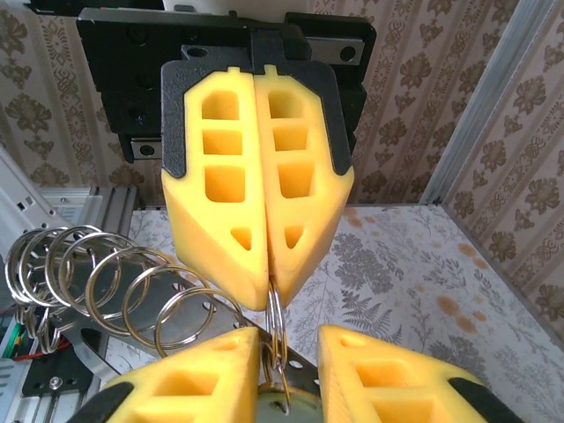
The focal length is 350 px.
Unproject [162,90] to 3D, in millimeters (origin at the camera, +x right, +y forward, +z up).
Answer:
(-34, 95, 34)

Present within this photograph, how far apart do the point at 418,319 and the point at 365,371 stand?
0.563m

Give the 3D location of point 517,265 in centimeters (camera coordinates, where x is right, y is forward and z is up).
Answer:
(47.4, 69.3, -11.1)

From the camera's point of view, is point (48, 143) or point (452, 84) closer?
point (48, 143)

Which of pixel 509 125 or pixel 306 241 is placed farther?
pixel 509 125

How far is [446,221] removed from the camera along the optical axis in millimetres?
799

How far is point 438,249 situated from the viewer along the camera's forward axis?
0.718 m

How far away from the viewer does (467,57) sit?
2.248 ft

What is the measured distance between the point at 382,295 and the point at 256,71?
22.12 inches

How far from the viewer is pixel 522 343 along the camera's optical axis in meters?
0.566

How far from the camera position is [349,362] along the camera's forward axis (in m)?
0.070

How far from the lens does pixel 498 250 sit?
2.424 feet

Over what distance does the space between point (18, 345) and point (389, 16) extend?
763mm

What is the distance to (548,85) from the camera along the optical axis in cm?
62.5

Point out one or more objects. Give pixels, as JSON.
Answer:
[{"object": "linked rings", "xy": [115, 282]}]

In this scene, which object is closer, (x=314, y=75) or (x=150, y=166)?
(x=314, y=75)

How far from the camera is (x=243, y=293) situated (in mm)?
88

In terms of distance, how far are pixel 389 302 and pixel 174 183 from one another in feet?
1.873
